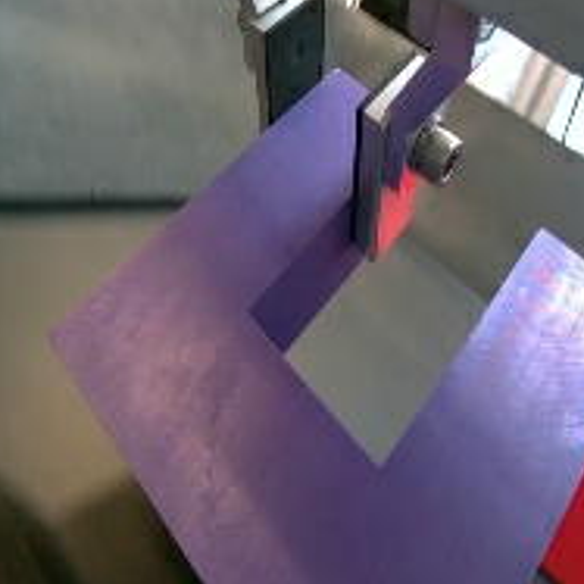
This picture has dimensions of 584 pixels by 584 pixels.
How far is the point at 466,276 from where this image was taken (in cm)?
52.6

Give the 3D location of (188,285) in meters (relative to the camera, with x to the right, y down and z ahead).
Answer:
(-0.036, -0.002, 0.171)

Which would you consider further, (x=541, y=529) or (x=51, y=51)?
(x=51, y=51)

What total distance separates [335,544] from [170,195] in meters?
0.248

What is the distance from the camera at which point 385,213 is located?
186 millimetres

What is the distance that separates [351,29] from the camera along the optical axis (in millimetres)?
598

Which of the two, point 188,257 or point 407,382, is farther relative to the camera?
point 407,382

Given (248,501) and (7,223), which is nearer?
(248,501)

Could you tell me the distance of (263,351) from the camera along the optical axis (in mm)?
159

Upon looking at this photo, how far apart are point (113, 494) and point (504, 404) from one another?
0.124 m

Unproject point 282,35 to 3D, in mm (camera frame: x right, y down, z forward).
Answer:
(-4, -75, 190)

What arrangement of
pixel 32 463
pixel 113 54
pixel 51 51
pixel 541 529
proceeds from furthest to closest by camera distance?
pixel 113 54 > pixel 51 51 > pixel 32 463 > pixel 541 529

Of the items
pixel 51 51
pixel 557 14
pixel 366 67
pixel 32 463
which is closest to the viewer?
pixel 557 14

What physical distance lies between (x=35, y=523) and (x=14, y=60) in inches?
7.93

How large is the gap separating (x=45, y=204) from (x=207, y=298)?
15.0 centimetres

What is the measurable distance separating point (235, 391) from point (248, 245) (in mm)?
44

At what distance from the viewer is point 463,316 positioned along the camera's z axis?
0.459 m

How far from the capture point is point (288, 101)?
210mm

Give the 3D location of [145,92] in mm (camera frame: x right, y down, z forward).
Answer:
(-100, -103, 335)

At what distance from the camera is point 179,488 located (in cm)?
14.1

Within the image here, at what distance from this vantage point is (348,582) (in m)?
0.129

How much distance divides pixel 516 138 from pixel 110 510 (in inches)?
19.50

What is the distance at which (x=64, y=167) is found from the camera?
276mm
